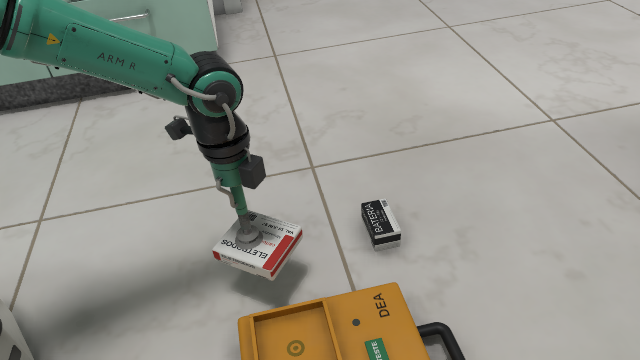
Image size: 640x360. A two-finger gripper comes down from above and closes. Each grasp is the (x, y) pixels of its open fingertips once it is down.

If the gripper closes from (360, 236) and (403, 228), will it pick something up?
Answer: Yes

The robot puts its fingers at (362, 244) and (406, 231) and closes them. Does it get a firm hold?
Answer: Yes

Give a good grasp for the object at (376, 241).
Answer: [[358, 231], [401, 224]]

